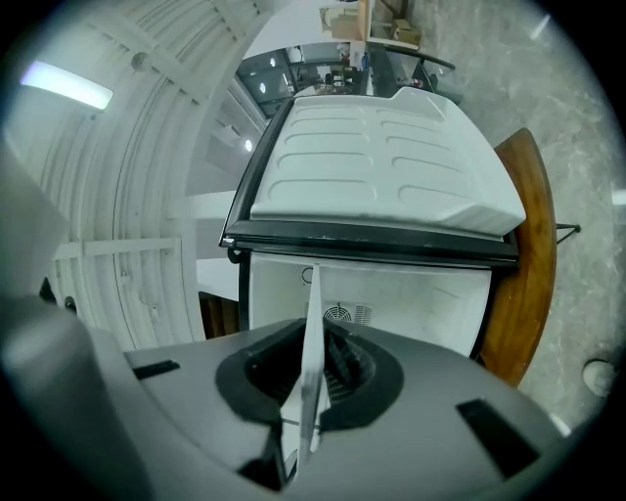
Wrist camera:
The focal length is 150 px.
Please tell me the depth of the spot at pixel <400, 176> as seen from the camera.
A) 0.361 m
B) 0.044 m
C) 0.178 m
D) 0.088 m
=> C
Please tell me the depth of the spot at pixel <261, 210> as seen from the camera.
A) 0.318 m
B) 0.178 m
=> B
Please tell me the depth of the spot at pixel <288, 295> as seen from the camera.
A) 0.828 m
B) 0.419 m
=> B
Please tell me the depth of the spot at pixel <309, 186> as seen from the camera.
A) 0.414 m
B) 0.190 m
C) 1.964 m
D) 0.901 m
=> B
Please tell me the depth of the spot at pixel <212, 136> as seen from the camera.
A) 0.900 m
B) 3.720 m
C) 1.830 m
=> B
Please tell me the depth of the spot at pixel <294, 235> as seen from the camera.
A) 0.055 m
B) 0.095 m
C) 0.162 m
D) 0.278 m
=> C
Depth estimate for the spot at pixel <178, 205>, please.
A) 0.725 m
B) 2.206 m
C) 1.264 m
=> C
